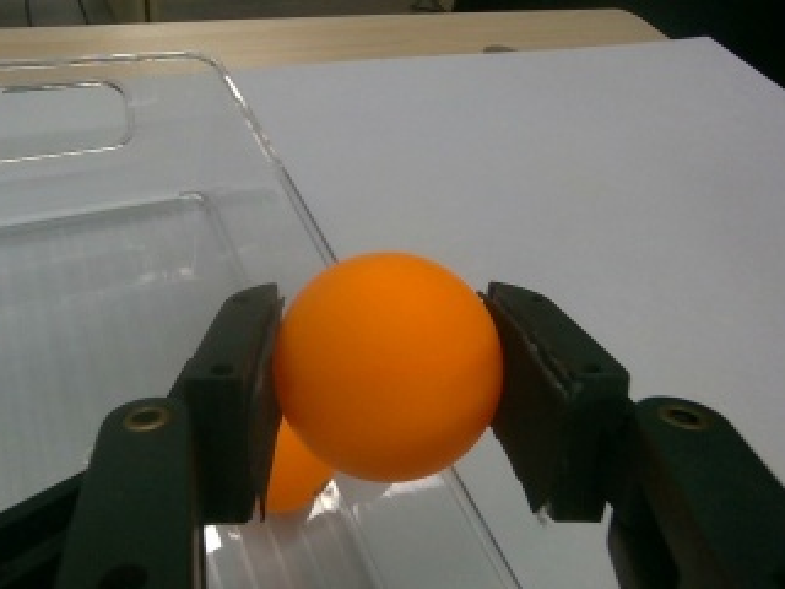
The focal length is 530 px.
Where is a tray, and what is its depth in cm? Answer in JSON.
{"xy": [57, 200], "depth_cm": 25.7}
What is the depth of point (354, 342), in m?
0.07
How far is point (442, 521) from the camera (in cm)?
20.0
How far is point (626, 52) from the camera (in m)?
0.49
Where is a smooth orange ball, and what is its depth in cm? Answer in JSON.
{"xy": [386, 352], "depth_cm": 6.9}
